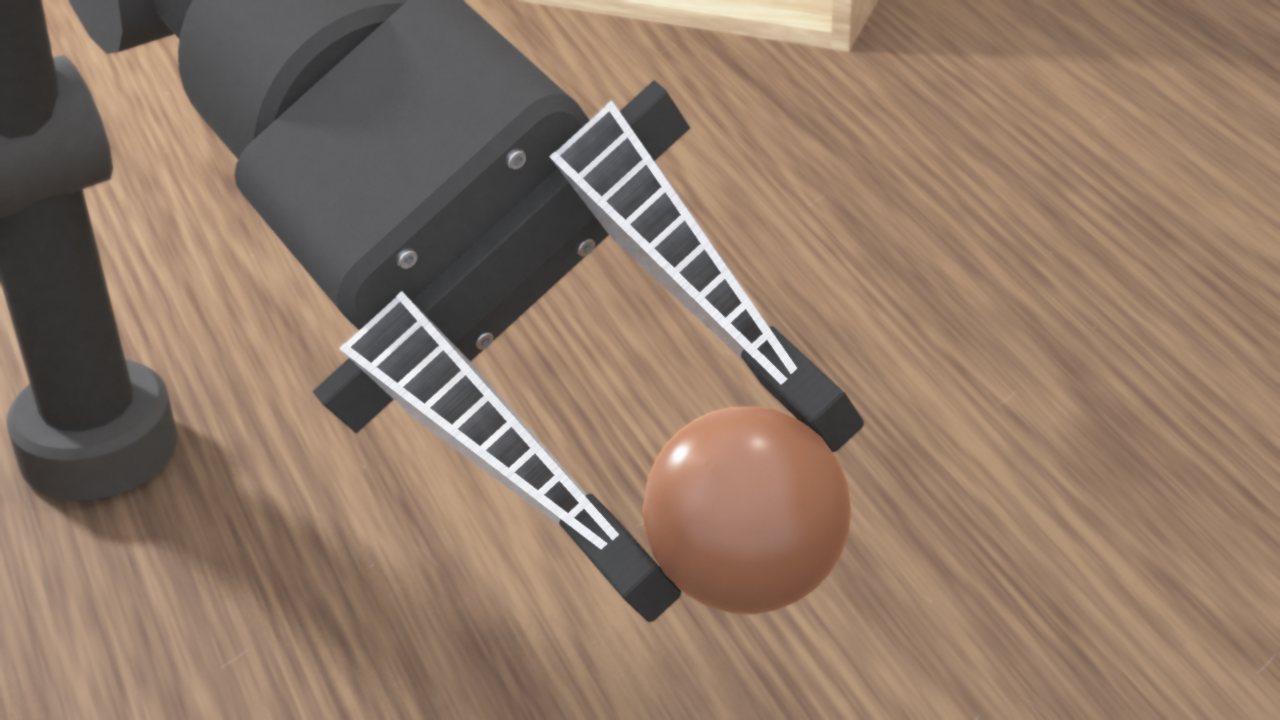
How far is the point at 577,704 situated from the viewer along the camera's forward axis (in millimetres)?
846

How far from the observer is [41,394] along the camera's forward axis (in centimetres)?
93.8

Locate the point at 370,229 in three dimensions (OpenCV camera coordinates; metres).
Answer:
(-0.062, -0.030, 0.440)

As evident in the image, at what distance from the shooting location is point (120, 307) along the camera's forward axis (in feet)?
3.562

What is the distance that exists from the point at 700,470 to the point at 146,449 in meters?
0.632

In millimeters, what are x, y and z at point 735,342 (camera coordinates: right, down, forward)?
(20, -4, 409)

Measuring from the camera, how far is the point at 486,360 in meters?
1.039

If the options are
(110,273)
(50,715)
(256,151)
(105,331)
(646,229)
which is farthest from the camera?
(110,273)

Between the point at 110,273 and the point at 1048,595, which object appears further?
the point at 110,273

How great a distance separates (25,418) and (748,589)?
663 millimetres

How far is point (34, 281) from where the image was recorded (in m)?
0.890

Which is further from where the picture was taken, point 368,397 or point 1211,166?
point 1211,166

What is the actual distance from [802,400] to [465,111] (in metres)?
0.112

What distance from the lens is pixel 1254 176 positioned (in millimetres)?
1158

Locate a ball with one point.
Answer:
[747, 510]

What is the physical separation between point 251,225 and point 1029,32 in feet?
1.773

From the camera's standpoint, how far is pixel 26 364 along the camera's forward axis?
36.77 inches

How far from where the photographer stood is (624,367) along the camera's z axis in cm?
103.0
